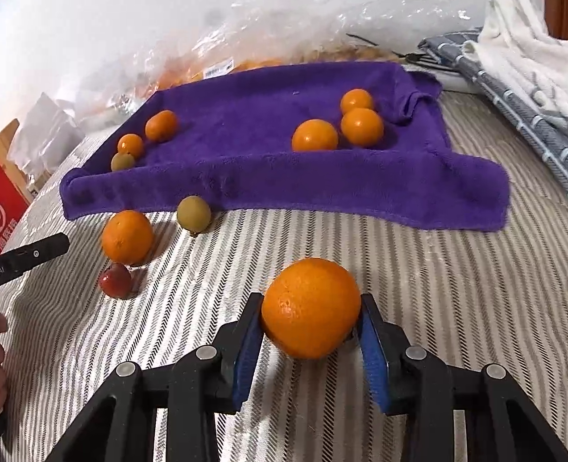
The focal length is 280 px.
Q1. Measured from the camera, is the point at (182,265) farther than the point at (474,285)?
[a] No
[b] Yes
A1. b

Q2. What is the true 3D distance from the point at (137,120) to the point at (474,285)?
[a] 389.4cm
[b] 38.7cm
[c] 83.6cm
[d] 180.4cm
A2. b

Q3. is the point at (137,120) nearer to camera compared to the point at (171,47)
[a] Yes
[b] No
A3. a

Q4. Next: the point at (236,68) or the point at (495,227), which is closer to the camera?
[a] the point at (236,68)
[b] the point at (495,227)
A4. b

Q5. Please report the distance between the lens and the point at (422,361).
[a] 14.9cm
[b] 10.1cm
[c] 6.9cm
A5. c

Q6. dist the point at (495,227) to the point at (422,361)?
[a] 17.9cm
[b] 8.0cm
[c] 12.0cm
A6. c

